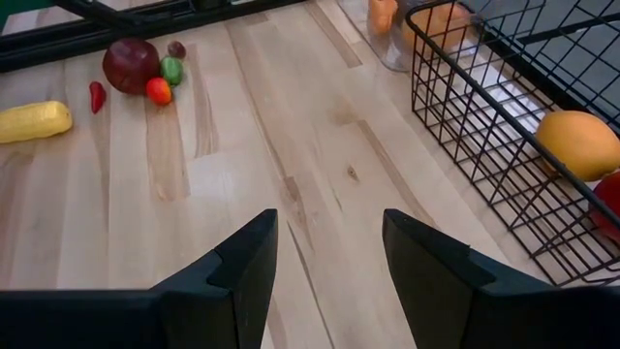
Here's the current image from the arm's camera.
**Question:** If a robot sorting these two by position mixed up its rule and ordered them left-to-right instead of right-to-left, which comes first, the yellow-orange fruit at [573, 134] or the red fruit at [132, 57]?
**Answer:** the red fruit

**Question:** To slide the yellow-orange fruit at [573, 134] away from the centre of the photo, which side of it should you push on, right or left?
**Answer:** left

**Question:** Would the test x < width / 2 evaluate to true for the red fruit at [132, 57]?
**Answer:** yes

